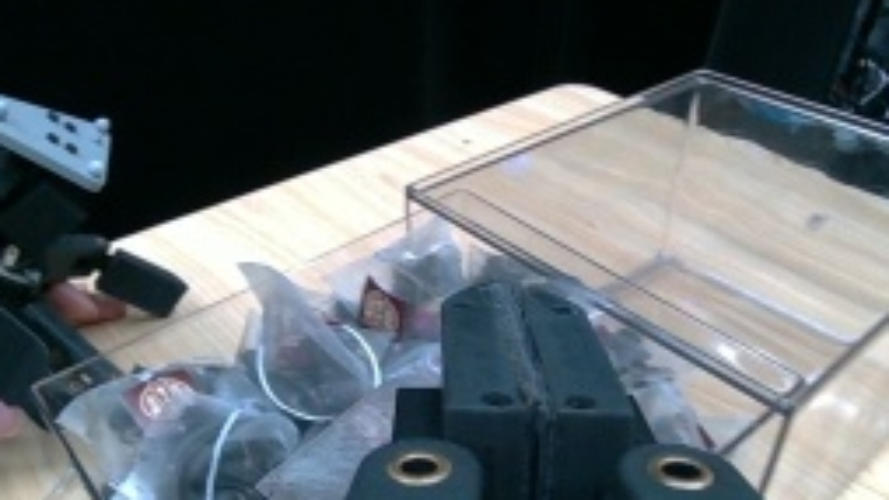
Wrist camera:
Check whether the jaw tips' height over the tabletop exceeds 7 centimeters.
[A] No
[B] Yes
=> [B]
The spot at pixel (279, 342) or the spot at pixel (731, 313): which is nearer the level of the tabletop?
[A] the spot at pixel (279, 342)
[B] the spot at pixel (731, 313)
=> [B]
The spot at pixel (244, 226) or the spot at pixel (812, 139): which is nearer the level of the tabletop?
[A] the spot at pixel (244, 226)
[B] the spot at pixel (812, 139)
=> [A]
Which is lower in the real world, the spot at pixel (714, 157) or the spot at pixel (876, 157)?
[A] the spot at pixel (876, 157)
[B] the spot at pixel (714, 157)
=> [B]
